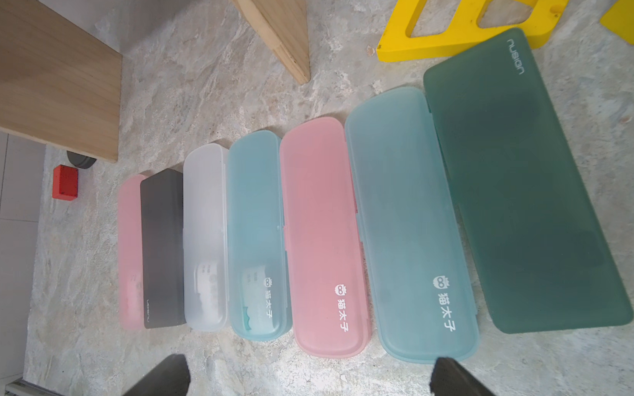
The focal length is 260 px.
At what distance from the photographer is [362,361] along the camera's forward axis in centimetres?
23.1

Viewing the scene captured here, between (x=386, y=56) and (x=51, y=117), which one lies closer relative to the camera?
(x=386, y=56)

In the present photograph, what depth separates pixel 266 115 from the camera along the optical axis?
0.33 metres

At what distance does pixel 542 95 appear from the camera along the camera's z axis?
0.19 meters

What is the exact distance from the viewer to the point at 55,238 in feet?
1.74

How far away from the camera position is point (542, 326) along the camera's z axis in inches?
6.57

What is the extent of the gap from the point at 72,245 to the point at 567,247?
72.8 cm

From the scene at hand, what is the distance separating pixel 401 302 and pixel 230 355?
216mm

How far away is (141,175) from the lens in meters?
0.42

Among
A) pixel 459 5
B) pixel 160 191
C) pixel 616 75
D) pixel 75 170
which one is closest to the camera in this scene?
pixel 616 75

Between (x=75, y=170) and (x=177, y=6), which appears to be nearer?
(x=177, y=6)

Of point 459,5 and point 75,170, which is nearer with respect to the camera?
point 459,5

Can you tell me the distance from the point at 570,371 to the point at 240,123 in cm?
38.2

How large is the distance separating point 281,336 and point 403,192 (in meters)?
0.19

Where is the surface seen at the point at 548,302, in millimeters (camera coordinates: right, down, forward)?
(151, 64, 168)

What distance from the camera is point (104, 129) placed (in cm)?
44.9

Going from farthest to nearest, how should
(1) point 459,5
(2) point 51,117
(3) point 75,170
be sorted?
(3) point 75,170 → (2) point 51,117 → (1) point 459,5

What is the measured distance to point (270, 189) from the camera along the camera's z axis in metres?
0.29

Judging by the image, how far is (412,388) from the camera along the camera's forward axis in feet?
0.69

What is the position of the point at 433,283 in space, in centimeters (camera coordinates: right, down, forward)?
(9.1, 6.4, 20.2)

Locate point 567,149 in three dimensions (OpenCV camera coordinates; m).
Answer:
(0.168, -0.029, 0.181)

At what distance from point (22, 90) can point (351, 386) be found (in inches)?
22.01

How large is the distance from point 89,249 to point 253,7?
0.50 m
